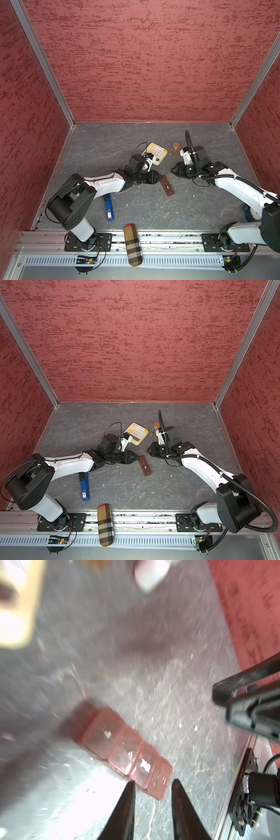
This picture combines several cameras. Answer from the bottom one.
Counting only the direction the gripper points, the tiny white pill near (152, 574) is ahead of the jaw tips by 0.21 metres.
